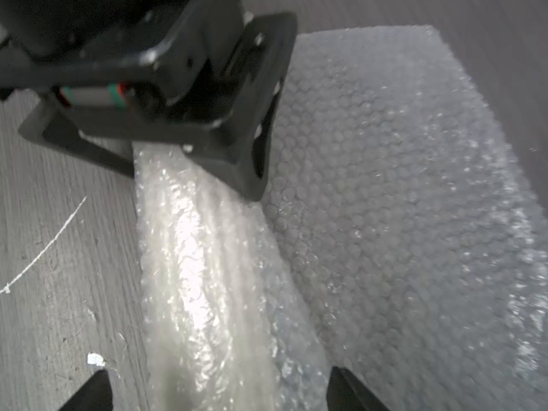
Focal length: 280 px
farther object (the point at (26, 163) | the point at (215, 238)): The point at (26, 163).
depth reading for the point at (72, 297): 15.7 cm.
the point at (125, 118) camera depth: 8.6 cm.
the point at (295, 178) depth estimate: 20.9 cm.
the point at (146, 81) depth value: 7.8 cm.
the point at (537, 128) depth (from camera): 28.3 cm.
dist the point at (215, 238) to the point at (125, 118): 6.4 cm.
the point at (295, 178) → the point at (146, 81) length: 14.1 cm.
